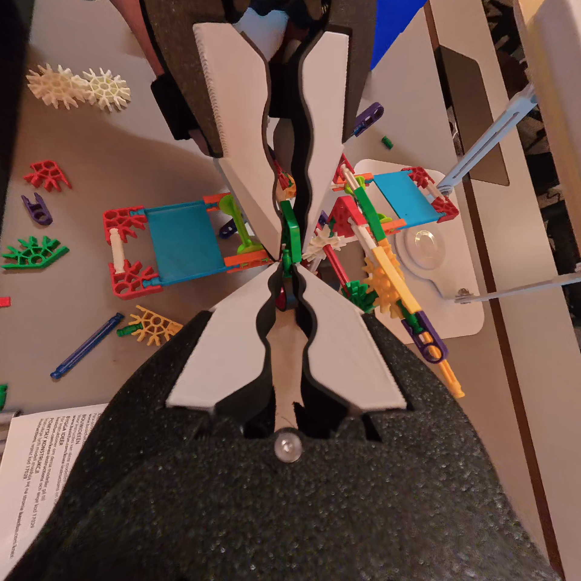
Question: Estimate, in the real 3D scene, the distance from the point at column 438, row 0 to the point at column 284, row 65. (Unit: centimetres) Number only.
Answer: 59.9

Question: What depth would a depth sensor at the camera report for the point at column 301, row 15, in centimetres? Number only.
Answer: 9.9

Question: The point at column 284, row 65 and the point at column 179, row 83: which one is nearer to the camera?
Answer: point at column 179, row 83

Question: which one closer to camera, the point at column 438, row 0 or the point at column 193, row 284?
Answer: point at column 193, row 284

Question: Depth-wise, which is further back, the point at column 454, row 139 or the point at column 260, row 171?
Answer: point at column 454, row 139

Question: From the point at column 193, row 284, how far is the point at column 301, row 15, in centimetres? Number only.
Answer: 17.8

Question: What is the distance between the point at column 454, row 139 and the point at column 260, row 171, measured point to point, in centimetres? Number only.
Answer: 42.0

